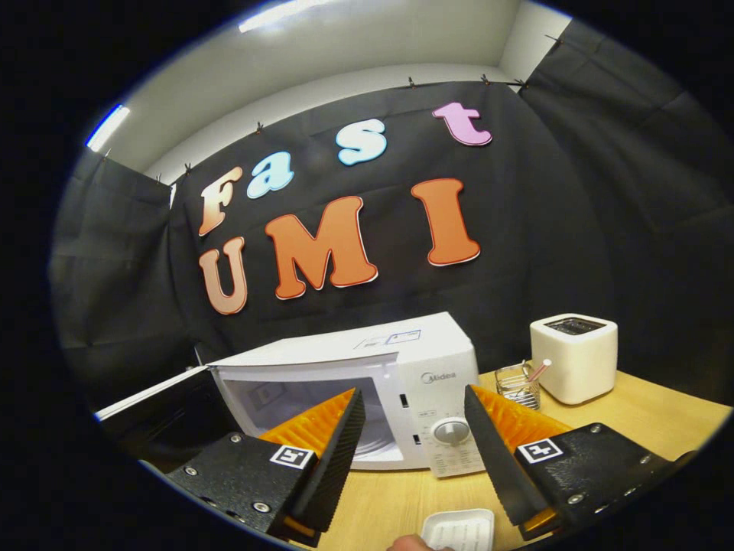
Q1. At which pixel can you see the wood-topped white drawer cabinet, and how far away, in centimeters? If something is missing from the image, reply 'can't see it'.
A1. can't see it

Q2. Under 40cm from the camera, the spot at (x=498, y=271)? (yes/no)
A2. no

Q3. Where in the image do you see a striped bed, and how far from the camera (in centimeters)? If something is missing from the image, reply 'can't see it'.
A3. can't see it

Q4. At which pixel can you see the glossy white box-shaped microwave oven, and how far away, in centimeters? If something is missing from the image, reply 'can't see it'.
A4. (x=406, y=376), 21.7cm

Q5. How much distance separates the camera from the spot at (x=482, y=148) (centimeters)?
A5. 63.0cm

